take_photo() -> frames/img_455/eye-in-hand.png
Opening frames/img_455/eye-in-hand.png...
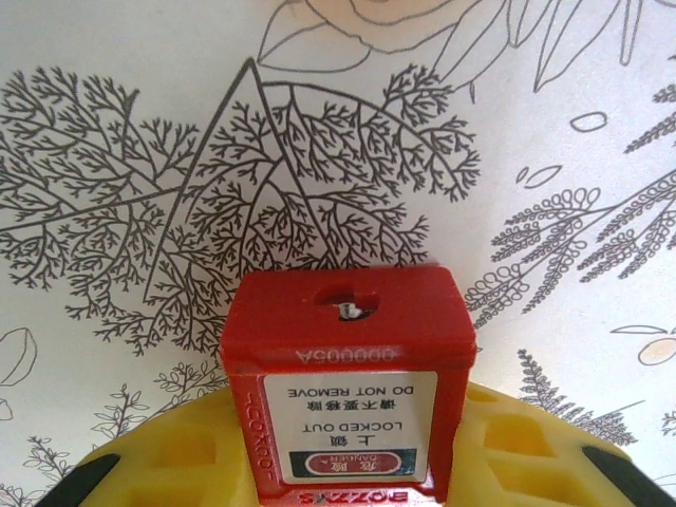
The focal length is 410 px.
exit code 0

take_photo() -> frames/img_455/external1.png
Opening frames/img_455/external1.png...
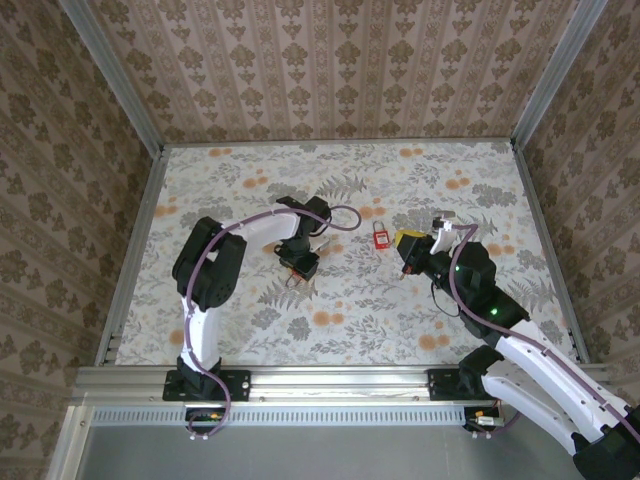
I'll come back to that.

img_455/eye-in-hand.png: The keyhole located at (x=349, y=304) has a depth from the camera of 6.9 centimetres.
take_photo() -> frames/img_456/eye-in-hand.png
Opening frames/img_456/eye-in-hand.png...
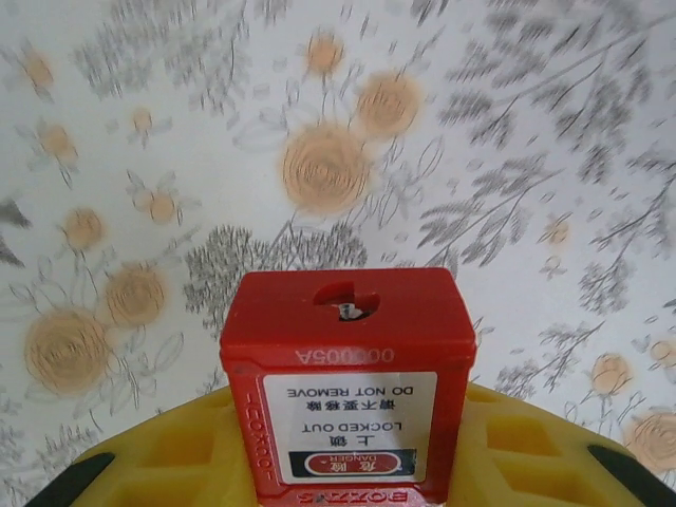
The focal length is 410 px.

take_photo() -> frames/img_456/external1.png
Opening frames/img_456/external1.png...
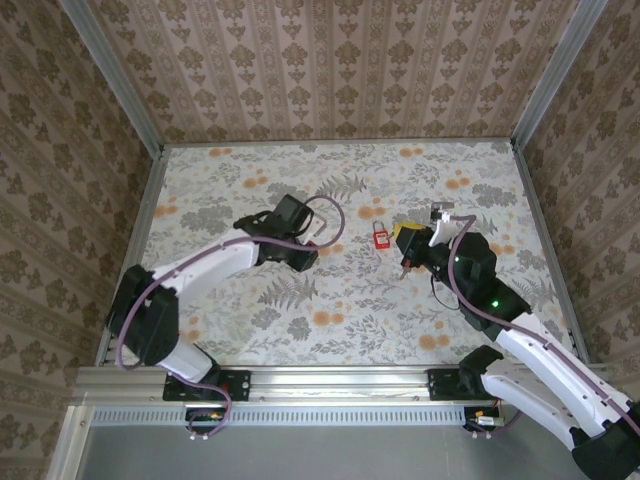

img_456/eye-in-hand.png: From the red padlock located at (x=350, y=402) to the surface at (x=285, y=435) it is 1.3 centimetres.
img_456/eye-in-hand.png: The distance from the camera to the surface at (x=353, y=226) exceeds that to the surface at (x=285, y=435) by 12.2 centimetres.
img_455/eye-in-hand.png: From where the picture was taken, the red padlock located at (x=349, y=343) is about 6.0 centimetres away.
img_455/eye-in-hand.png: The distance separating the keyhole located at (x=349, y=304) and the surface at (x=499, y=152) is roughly 3.5 centimetres.
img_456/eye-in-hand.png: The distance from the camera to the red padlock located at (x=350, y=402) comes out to 6.5 centimetres.
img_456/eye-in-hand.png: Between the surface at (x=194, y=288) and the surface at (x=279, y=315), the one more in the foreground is the surface at (x=279, y=315).
